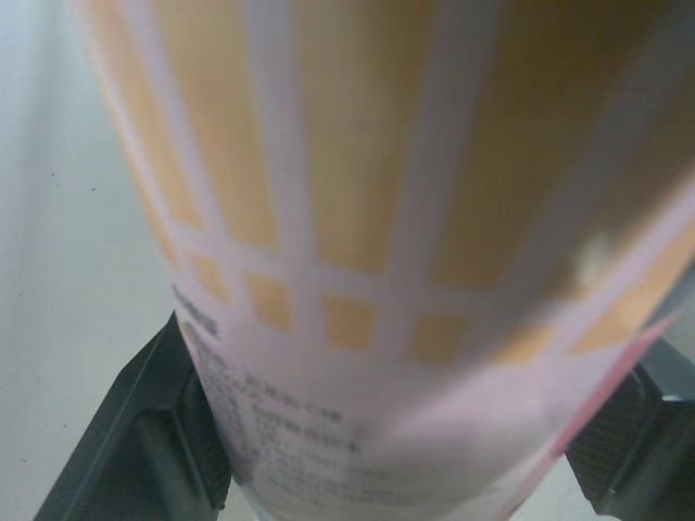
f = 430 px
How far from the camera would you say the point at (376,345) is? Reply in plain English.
It's about 5.1 cm away.
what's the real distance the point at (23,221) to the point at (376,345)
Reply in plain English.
Close to 15.2 cm.
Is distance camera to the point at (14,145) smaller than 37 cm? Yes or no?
yes
